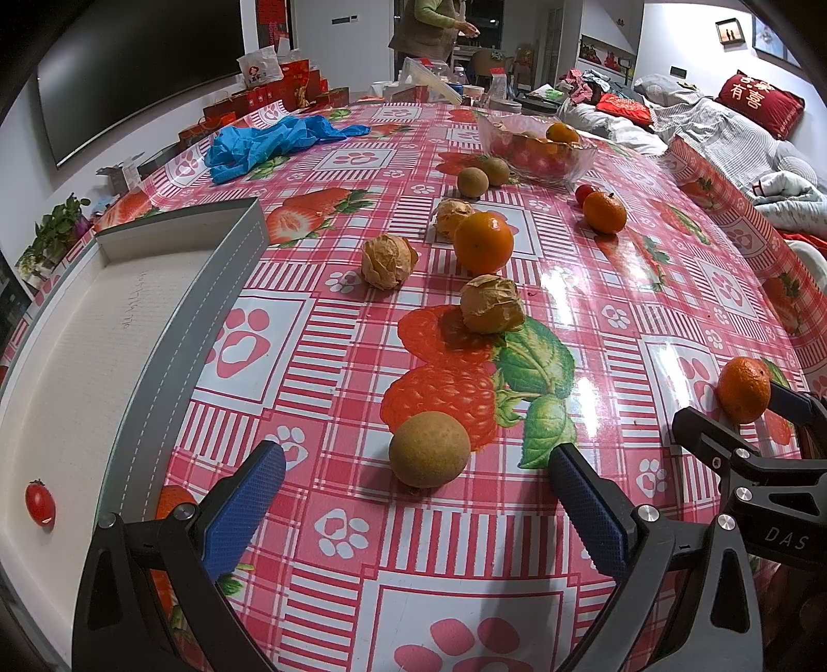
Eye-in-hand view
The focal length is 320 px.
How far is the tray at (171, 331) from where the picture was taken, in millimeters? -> 107 millimeters.
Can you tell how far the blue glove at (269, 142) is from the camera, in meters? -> 0.284 meters.
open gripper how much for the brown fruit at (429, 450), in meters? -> 0.027 meters.
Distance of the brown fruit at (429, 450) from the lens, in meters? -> 0.096 meters.
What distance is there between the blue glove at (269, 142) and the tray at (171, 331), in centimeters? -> 30.3 centimeters.
